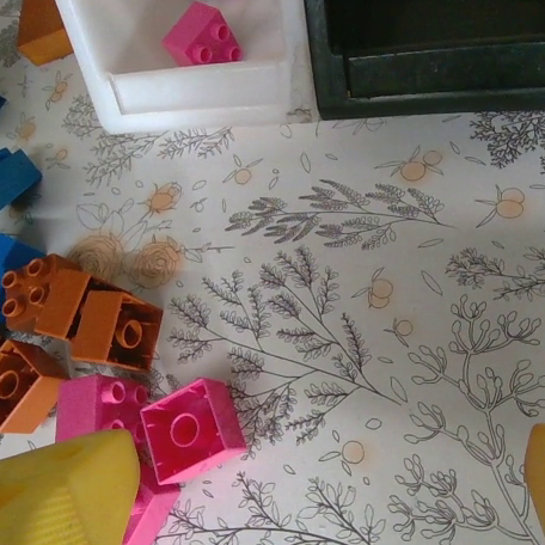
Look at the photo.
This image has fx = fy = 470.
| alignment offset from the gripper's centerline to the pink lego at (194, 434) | Left by 5.3 cm, down by 6.5 cm. |
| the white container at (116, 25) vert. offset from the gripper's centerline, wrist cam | Up by 8.7 cm. |
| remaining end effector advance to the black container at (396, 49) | 14.4 cm. |
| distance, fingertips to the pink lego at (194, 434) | 11.1 cm. |
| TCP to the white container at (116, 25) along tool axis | 20.4 cm. |
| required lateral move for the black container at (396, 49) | Right. |
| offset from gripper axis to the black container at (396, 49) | Right by 2.9 cm, up by 7.4 cm. |
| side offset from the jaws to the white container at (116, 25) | Left by 10.9 cm. |
